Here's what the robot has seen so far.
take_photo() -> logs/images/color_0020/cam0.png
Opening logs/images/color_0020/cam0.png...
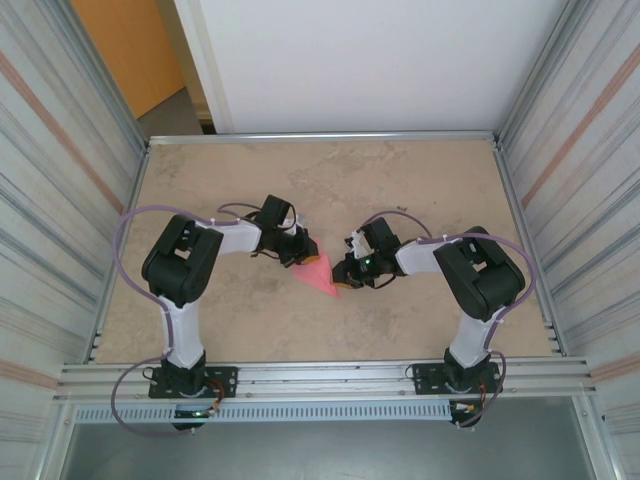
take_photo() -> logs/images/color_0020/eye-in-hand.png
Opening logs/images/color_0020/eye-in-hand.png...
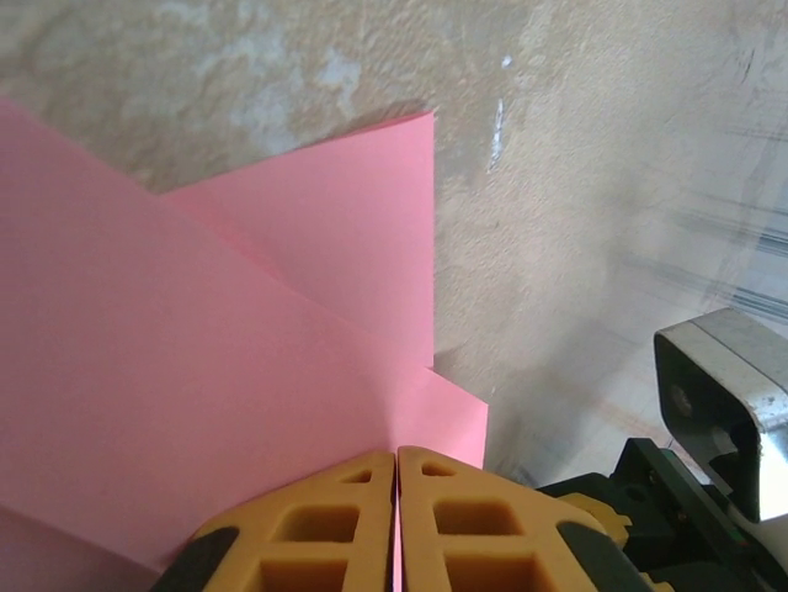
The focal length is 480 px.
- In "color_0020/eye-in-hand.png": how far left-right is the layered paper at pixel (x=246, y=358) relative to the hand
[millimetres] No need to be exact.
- left: 19 millimetres
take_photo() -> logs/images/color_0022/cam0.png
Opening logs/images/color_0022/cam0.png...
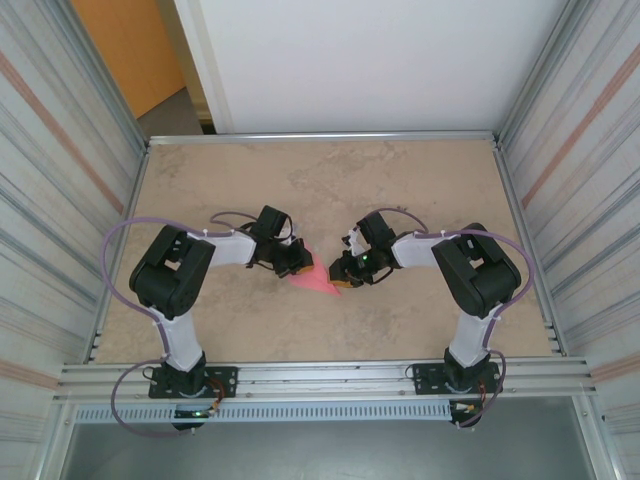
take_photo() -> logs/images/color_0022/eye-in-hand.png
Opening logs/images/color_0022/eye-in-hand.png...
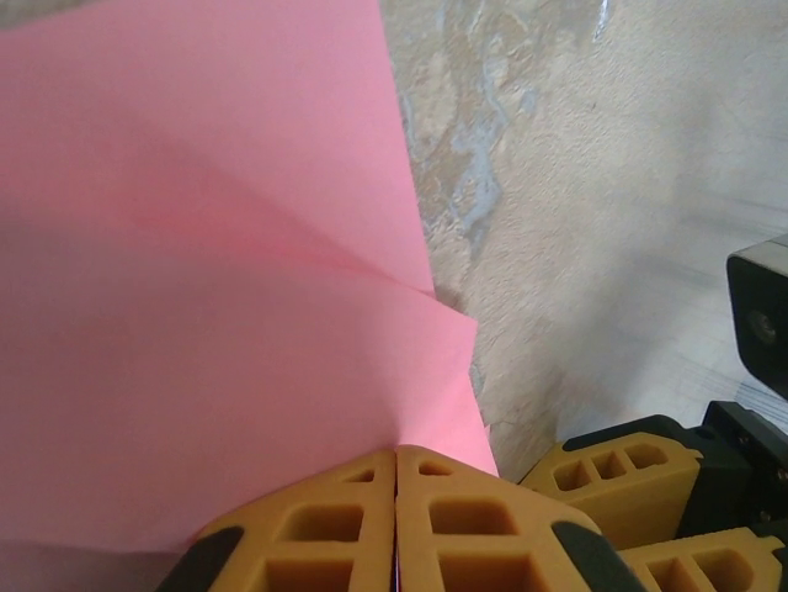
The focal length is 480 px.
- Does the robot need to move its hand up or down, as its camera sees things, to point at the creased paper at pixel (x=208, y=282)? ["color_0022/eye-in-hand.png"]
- up
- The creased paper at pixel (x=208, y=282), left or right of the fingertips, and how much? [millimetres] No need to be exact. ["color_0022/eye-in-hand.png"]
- left: 22 millimetres
